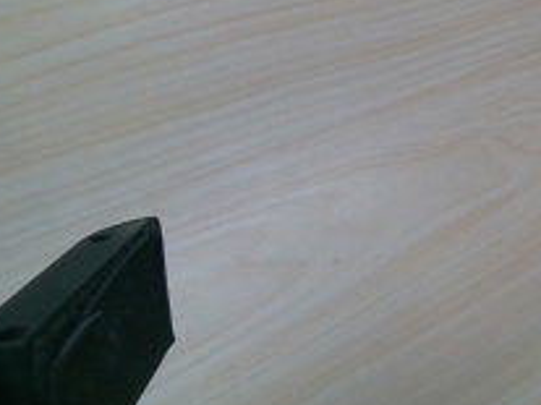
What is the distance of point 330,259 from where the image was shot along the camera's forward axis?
240mm

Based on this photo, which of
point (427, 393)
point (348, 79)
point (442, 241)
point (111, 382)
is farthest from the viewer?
point (348, 79)

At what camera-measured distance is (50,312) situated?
0.070 m

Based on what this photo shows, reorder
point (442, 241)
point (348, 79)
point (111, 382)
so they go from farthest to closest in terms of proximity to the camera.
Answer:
point (348, 79) → point (442, 241) → point (111, 382)

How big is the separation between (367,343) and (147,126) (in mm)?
129

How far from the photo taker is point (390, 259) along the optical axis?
244 mm

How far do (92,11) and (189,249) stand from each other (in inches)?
4.54

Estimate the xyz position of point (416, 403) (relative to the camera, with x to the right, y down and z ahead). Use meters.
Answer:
(0.060, 0.083, 0.225)

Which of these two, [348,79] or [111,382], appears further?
[348,79]

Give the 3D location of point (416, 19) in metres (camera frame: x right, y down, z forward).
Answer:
(0.076, -0.095, 0.288)

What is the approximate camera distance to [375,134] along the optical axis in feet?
0.862

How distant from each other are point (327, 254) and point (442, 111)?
96 millimetres

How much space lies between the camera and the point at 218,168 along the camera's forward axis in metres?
0.247

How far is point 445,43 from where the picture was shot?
0.938 ft

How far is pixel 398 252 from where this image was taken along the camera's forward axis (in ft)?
0.805

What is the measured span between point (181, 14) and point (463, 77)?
0.141 m

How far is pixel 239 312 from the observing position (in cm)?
22.9

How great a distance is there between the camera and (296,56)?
0.887 feet

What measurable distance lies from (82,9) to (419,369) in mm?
213

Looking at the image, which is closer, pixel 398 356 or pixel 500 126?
pixel 398 356

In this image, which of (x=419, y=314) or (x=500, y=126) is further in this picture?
(x=500, y=126)

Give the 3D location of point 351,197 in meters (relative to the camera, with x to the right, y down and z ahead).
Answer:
(0.037, -0.002, 0.251)

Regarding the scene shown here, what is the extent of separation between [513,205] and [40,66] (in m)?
0.219
